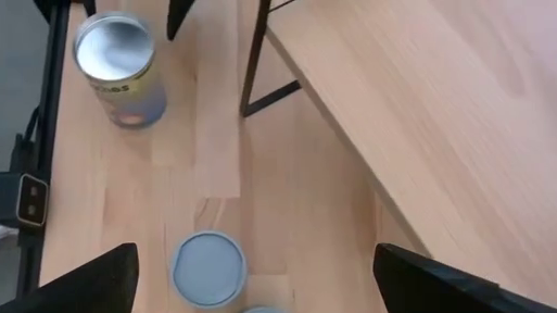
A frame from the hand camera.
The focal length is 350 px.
For the fingertips to be even with the small can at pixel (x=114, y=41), the arm must advance 8.7 in.
The left-right offset of the small can with respect to the end effector is 4.2 in left.
For pointing at the small can, the required shift in the wrist image is up.
